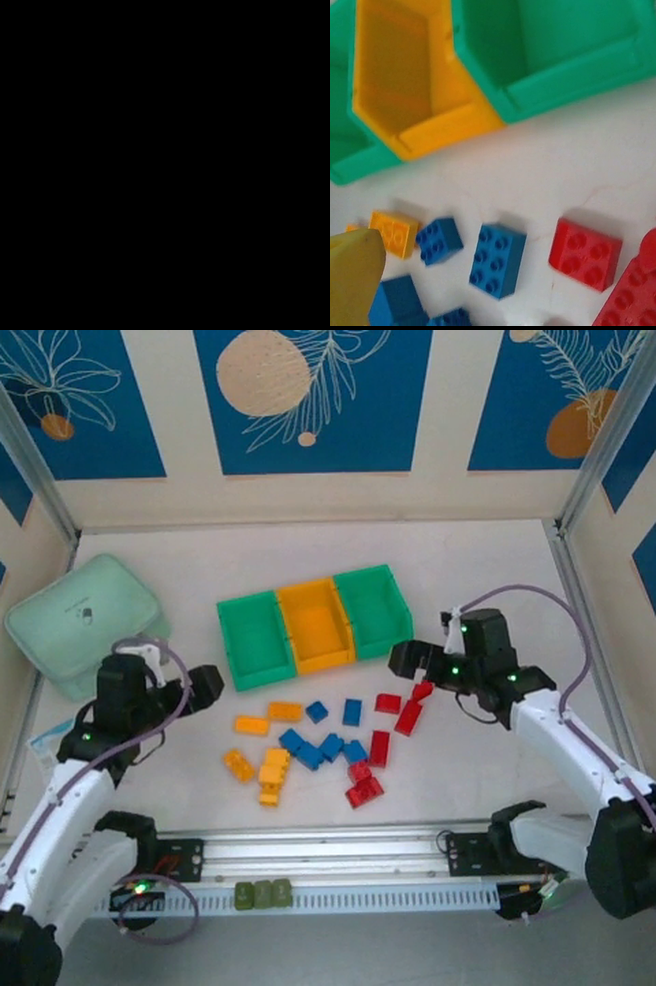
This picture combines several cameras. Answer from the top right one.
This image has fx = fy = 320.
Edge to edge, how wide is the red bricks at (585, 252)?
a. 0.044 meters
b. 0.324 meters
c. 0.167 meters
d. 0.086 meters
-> a.
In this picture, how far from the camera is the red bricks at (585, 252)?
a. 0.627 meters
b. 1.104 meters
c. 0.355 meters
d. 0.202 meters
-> d.
